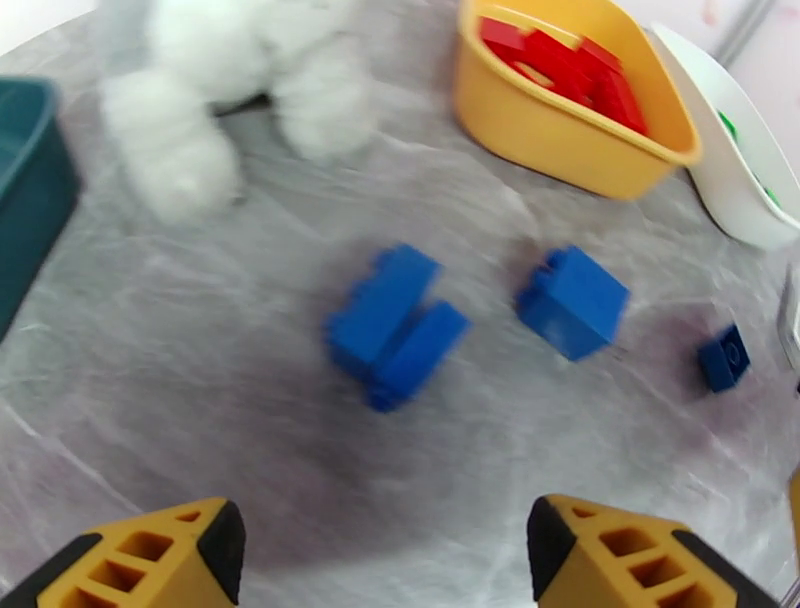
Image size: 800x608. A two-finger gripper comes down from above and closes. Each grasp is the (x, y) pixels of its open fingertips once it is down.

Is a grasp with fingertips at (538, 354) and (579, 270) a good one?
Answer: Yes

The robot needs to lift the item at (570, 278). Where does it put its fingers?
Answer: [[497, 256], [619, 350]]

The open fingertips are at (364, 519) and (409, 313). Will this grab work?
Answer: No

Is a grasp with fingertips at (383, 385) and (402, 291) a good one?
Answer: No

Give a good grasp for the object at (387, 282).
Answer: [[334, 290], [451, 387]]

